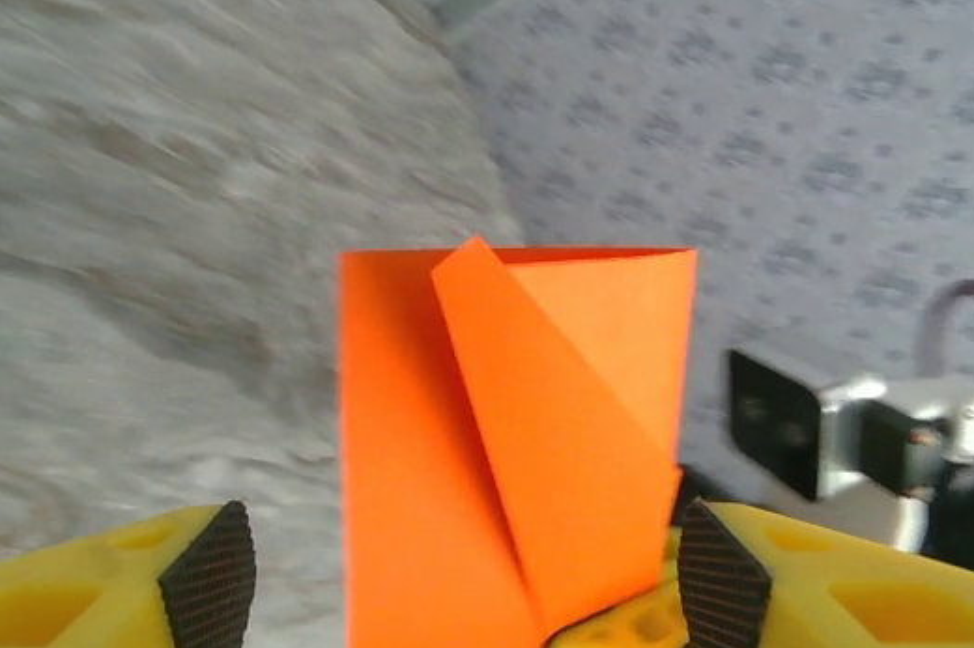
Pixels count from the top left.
Where does the thin orange-red paper sheet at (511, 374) sit laterally compared with the fingertips? -> 1.0 cm to the right
Advance the TCP 3 cm along its approach direction: would it remain short of the thin orange-red paper sheet? -> yep
